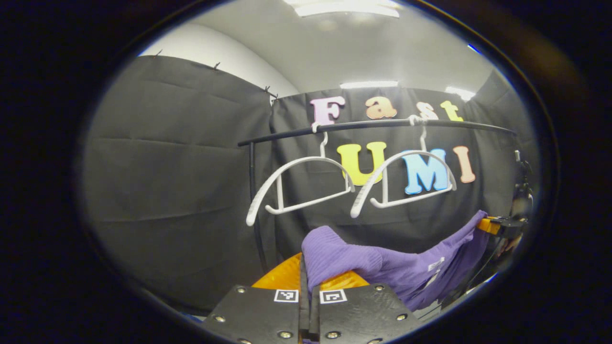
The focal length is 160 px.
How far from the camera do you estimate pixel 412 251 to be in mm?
638

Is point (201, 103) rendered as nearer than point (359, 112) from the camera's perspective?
Yes

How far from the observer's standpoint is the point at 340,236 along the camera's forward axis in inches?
32.92

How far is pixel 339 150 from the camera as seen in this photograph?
1016 millimetres

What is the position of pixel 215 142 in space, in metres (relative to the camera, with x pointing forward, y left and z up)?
(0.745, 0.509, 0.199)

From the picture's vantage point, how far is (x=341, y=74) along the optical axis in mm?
2102

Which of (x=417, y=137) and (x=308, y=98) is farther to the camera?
(x=308, y=98)

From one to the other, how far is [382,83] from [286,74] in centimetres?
175.4

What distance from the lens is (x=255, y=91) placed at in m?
1.06

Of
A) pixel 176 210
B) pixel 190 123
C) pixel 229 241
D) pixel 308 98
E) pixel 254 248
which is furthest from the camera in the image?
pixel 308 98

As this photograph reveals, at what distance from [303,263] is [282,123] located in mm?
1171

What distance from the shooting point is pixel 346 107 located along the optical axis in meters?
1.06

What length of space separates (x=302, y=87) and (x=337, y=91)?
6.160ft

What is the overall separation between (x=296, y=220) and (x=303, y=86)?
2.75 metres

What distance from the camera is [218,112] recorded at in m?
0.77

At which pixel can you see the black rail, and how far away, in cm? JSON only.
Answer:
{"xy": [373, 124], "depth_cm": 29.7}

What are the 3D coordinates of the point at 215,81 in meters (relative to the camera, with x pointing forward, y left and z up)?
(0.726, 0.615, 0.716)

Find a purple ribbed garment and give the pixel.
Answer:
(382, 267)

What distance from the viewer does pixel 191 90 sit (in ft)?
1.90
